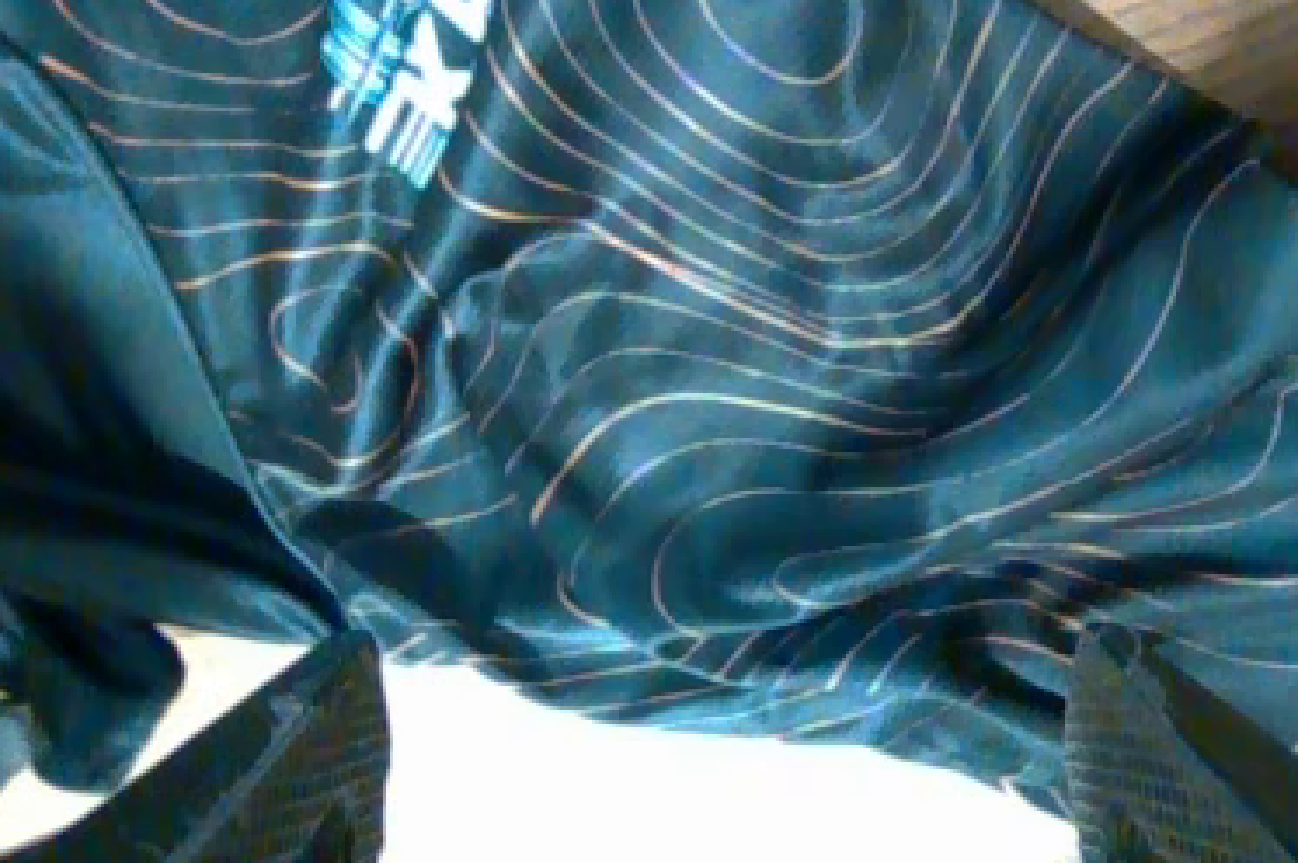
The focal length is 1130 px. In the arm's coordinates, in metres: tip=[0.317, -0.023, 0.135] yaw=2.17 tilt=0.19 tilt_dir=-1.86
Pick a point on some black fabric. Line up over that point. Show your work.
Black fabric: pixel (548, 280)
Spot straight below the gripper: (812, 280)
Error right in the picture ≈ -0.056 m
Error up in the picture ≈ -0.002 m
Picture right, in the arm's axes = (cos(yaw), sin(yaw)) = (cos(2.17), sin(2.17)) = (-0.564, 0.826)
Picture up, in the arm's axes = (-sin(yaw), cos(yaw)) = (-0.826, -0.564)
Move = error right × picture right + error up × picture up = -0.056 × (-0.564, 0.826) + (-0.002) × (-0.826, -0.564) = (0.033, -0.045) m
New position = tip + move = (0.317, -0.023) + (0.033, -0.045) = (0.350, -0.068) m
Distance to move = √(0.033² + (-0.045)²) = 0.056 m
Lined up before moving (within 0.02 m)? 0.056 ≥ 0.02, so no
